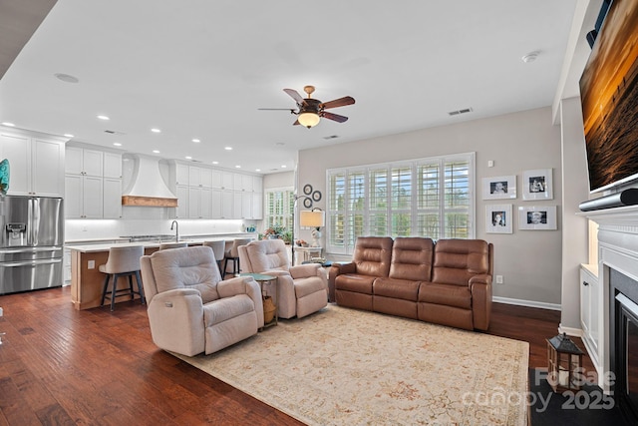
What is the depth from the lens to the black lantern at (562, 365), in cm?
182.1
